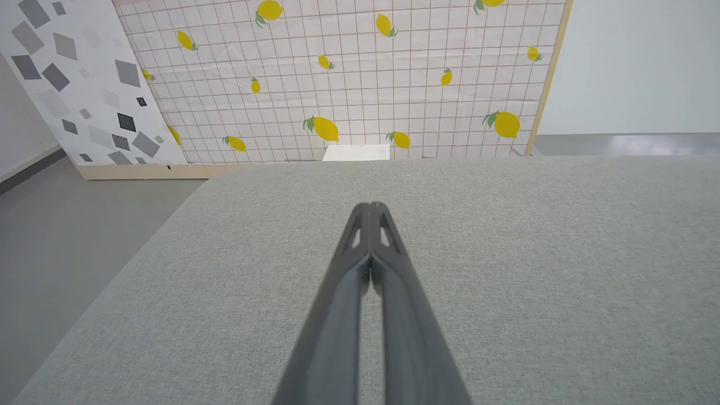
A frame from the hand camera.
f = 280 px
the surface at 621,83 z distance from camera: 0.912 m
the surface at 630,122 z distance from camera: 0.994 m
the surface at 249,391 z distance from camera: 0.203 m
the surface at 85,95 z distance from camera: 0.936 m
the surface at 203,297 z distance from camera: 0.271 m
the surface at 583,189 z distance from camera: 0.345 m
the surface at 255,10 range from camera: 0.733 m
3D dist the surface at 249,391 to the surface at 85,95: 1.271 m
